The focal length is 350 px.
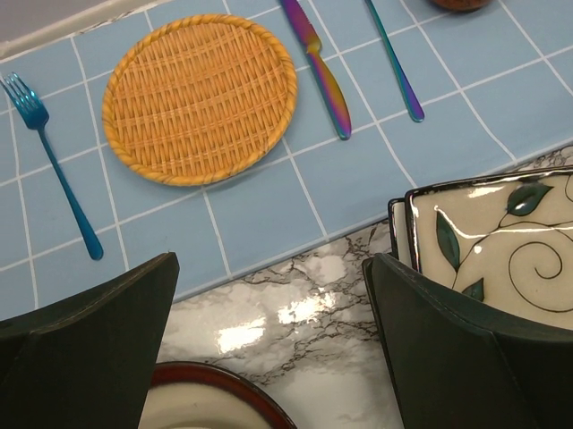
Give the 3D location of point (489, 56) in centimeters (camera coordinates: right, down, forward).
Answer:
(18.4, -14.9, 31.9)

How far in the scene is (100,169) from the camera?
32.4 centimetres

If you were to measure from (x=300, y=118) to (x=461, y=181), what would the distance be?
154mm

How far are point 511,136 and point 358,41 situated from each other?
0.539ft

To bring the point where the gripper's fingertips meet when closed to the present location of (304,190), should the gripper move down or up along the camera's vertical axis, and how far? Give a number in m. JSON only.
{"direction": "up", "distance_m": 0.043}

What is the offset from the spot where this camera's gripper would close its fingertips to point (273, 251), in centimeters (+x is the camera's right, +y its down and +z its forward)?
(-0.6, 0.8, 13.4)

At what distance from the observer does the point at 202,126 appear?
0.32 m

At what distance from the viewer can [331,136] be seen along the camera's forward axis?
1.019ft

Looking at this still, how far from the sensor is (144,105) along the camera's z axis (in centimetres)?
32.4

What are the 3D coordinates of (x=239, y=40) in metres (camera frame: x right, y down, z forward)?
(-0.047, -0.169, 0.331)

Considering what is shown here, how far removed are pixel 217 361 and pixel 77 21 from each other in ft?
1.30

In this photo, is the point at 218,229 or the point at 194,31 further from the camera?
the point at 194,31

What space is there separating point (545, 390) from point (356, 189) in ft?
0.81

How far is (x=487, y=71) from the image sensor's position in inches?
12.39

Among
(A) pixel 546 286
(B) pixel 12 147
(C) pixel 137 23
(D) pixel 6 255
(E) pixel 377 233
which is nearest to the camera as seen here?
(A) pixel 546 286

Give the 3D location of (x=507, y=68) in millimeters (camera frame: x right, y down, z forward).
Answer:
(198, -137, 314)

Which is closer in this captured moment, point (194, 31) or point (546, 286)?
point (546, 286)

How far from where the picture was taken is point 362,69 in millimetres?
328

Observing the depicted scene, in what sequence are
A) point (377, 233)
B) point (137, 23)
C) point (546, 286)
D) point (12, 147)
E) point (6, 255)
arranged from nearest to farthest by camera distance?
point (546, 286)
point (377, 233)
point (6, 255)
point (12, 147)
point (137, 23)

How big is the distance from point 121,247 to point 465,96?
32.9 centimetres

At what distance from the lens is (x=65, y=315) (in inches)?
3.27

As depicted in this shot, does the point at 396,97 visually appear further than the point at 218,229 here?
Yes

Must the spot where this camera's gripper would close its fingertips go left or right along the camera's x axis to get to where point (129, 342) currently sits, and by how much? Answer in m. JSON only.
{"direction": "left", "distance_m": 0.042}

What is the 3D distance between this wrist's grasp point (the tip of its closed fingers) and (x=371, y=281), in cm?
12.4

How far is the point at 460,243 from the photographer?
0.715 ft

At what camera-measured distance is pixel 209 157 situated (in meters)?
0.30

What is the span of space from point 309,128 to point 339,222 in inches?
3.63
